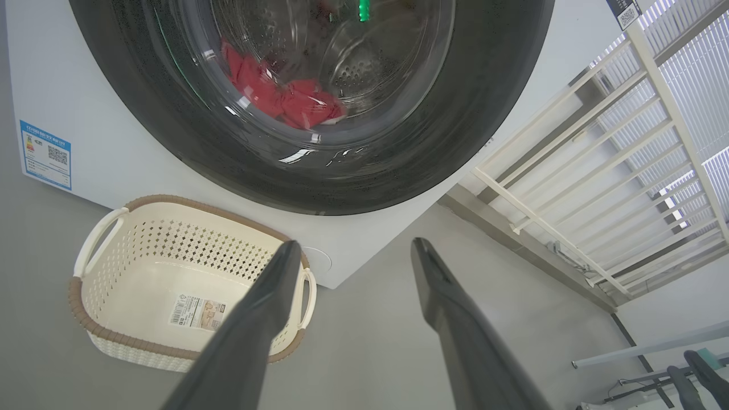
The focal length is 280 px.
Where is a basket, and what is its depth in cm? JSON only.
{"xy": [178, 261], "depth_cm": 50.6}
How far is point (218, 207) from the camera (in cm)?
47.2
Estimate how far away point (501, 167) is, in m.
1.65
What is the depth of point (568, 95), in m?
1.27
